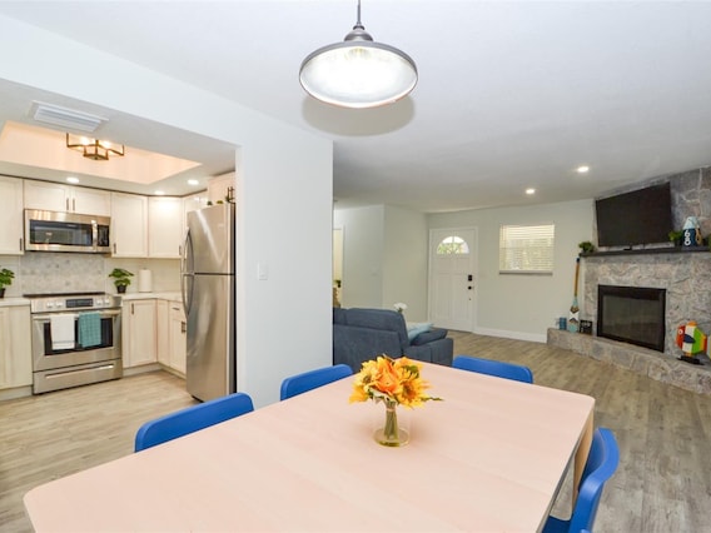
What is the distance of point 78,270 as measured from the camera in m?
4.35

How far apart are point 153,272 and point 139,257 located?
1.40 feet

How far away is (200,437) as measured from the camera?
3.86 feet

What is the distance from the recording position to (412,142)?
3.28 metres

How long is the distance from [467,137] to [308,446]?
2.83 metres

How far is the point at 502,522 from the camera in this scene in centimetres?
81

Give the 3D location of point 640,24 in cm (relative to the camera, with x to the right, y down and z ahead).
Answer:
(130, -110, 167)

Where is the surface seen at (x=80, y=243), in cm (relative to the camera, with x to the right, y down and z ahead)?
(-302, -25, 410)

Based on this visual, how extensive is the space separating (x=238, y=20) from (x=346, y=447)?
1842 mm

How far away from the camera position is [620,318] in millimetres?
5139

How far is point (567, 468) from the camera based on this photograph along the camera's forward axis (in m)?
1.04

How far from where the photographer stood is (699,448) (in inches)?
103

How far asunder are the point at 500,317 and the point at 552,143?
13.8 feet

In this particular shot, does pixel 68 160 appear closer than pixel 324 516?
No

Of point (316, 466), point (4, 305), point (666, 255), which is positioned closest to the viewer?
point (316, 466)

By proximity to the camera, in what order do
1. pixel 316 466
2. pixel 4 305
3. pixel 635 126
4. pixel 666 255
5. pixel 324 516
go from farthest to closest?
pixel 666 255, pixel 4 305, pixel 635 126, pixel 316 466, pixel 324 516

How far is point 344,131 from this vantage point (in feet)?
10.1

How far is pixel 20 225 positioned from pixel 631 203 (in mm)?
7092

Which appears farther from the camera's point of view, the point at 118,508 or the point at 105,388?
the point at 105,388

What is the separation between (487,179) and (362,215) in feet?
8.94

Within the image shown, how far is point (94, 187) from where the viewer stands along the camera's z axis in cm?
421

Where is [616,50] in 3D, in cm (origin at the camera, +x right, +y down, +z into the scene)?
(133, -110, 187)

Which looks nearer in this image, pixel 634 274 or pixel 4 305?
pixel 4 305
